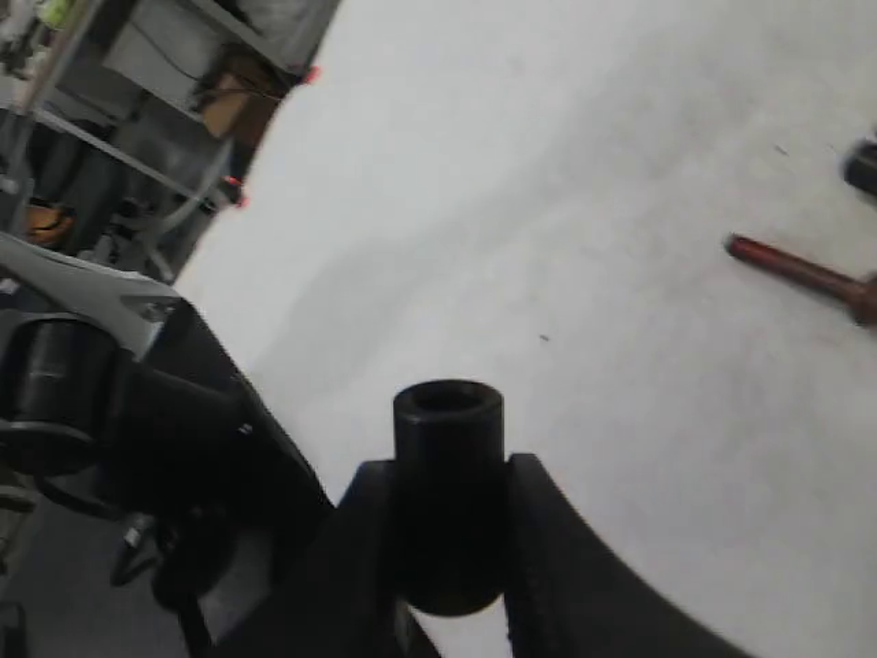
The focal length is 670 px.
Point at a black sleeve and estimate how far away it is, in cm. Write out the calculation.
Location: (448, 428)
Edge pixels: (450, 380), (450, 616)
Apparent span = 616 − 380 = 236 px
Physical span ≈ 3.7 cm
Depth = focal length × physical span / apparent span = 670 × 3.7 / 236 = 10.5 cm
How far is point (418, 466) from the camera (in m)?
0.104
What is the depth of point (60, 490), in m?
0.494
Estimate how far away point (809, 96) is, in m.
0.305
